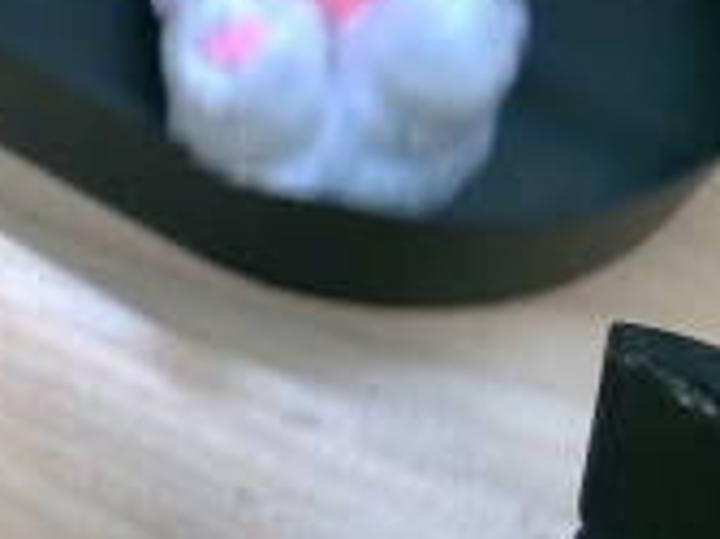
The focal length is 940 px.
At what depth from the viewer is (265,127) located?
14.8 cm

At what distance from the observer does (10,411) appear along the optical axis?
0.144m

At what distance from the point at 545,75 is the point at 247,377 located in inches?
3.57

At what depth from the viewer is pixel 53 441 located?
143 mm

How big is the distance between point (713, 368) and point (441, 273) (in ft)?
0.225

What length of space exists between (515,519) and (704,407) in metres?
0.072

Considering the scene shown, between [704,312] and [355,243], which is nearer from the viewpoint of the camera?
[355,243]

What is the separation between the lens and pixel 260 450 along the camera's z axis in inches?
5.91

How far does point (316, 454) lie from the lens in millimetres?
152

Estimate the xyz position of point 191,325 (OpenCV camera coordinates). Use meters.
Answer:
(-0.029, 0.010, 0.159)

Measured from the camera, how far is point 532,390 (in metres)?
0.166

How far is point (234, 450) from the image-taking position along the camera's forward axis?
0.489ft

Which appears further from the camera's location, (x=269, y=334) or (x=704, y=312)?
(x=704, y=312)

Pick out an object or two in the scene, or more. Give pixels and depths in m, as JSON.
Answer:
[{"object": "toy", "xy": [338, 10], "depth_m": 0.155}]

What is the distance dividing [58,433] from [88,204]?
0.044 meters

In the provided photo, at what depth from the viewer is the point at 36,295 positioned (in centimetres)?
15.6

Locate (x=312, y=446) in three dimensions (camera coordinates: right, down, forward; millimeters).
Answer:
(-8, 29, 153)
